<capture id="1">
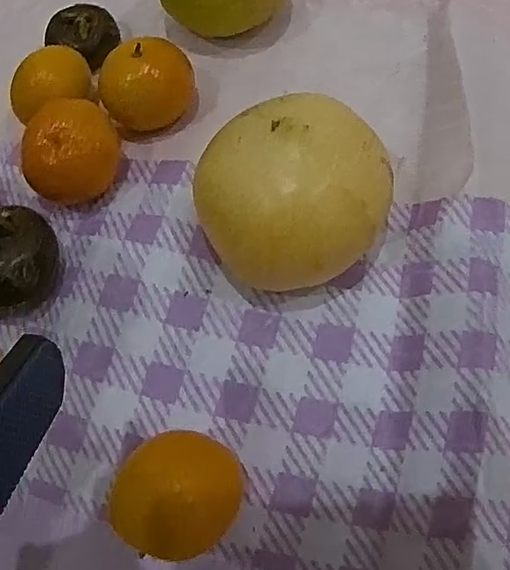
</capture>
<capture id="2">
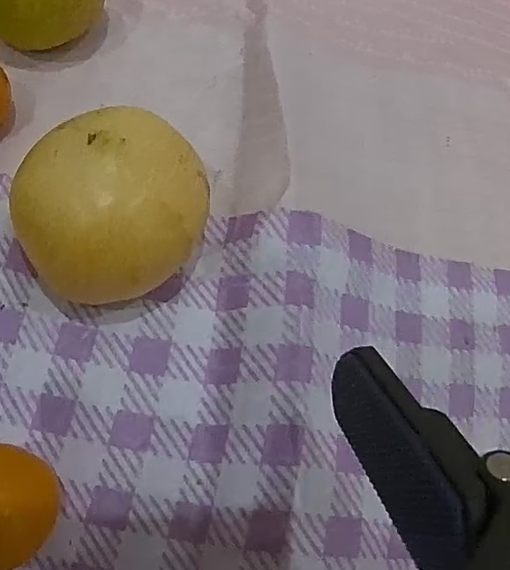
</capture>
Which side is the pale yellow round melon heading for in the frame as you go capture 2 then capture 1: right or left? Right
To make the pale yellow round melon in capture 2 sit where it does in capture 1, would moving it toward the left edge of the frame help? No
